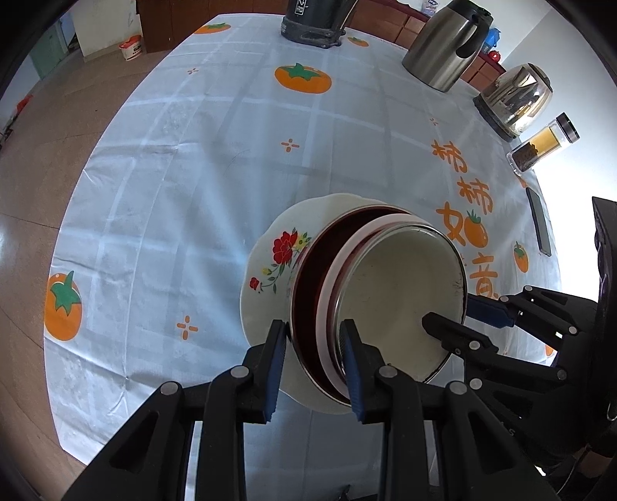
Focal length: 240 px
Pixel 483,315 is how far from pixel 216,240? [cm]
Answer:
23.1
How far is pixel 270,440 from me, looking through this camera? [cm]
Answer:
17.4
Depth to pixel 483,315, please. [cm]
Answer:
13.7
